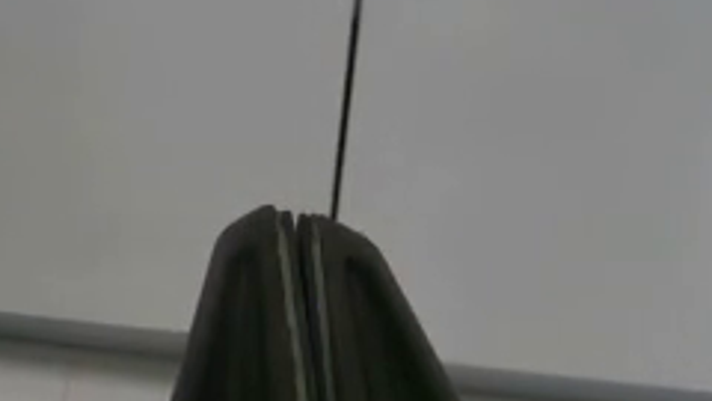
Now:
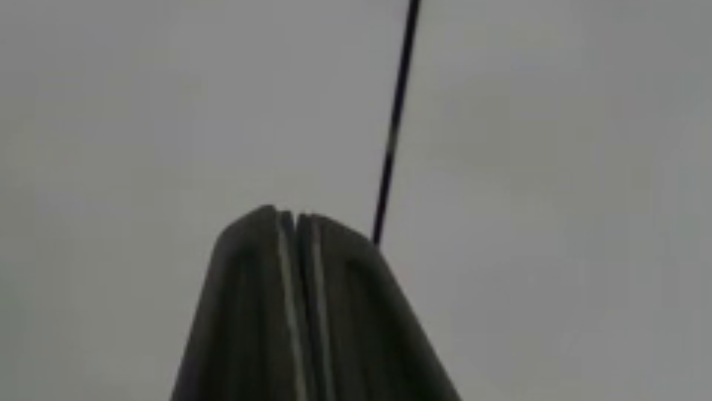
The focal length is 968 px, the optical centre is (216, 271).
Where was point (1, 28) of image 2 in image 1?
out of view
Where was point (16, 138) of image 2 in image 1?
[34, 10]
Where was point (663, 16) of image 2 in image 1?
out of view
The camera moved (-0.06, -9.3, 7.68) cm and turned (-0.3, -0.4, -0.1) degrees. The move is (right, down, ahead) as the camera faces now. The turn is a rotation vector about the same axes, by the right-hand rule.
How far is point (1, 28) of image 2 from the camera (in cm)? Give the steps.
Same point in image 1: out of view, so can't triangulate
Estimated depth ≈ 45.9 cm
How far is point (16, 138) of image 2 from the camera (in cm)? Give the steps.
Same point in image 1: (34, 10)
Lens distortion: small
With the camera's turn undone = (34, 10) rotated by (0.3, 0.4, 0.1) degrees = (41, 5)
Shift in y = 5 - 138 = -133 px
Pixels from centre = 5 - 271 = -266 px
Depth = (focal length · move down - pixels from centre · move ahead) / shift = (968 · (-9.3) - (-266) · 7.68) / (-133) = (-9002.4 - (-2042.88)) / (-133) = -6959.52 / (-133) = 52.3 cm
